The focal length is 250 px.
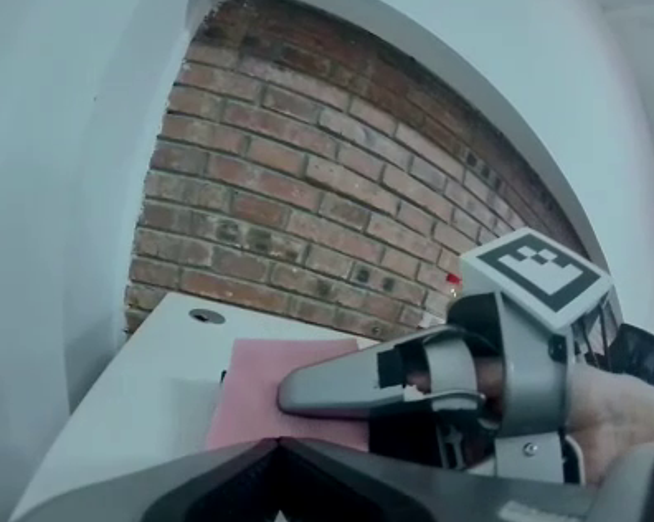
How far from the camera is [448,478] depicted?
0.188 ft

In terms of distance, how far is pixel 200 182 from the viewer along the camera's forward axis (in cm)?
45.5

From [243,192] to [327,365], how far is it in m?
0.443

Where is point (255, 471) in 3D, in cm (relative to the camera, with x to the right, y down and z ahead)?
(-2.4, 7.7, 6.8)

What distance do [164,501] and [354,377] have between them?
9.8 centimetres

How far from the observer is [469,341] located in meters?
0.115

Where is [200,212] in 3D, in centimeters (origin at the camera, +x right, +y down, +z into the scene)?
(-24.4, -10.6, 46.1)

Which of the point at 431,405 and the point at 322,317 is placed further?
the point at 322,317

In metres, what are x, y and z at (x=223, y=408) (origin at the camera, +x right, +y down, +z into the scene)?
(-0.061, 0.090, 0.125)

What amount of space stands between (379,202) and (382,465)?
578 millimetres

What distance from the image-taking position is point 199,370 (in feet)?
0.797

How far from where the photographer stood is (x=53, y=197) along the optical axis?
0.197m

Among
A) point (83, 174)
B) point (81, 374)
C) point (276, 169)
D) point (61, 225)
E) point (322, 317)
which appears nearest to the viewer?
point (61, 225)

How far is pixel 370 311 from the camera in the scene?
0.633 meters

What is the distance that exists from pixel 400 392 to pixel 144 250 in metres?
0.520

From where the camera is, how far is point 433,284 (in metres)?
0.695

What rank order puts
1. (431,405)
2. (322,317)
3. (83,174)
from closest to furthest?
(431,405) < (83,174) < (322,317)

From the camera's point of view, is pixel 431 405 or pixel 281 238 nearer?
pixel 431 405

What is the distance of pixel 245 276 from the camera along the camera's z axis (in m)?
0.509

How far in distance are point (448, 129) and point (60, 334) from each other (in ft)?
3.071

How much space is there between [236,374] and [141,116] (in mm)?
471

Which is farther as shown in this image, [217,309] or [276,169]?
[276,169]

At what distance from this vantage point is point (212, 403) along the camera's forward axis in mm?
201
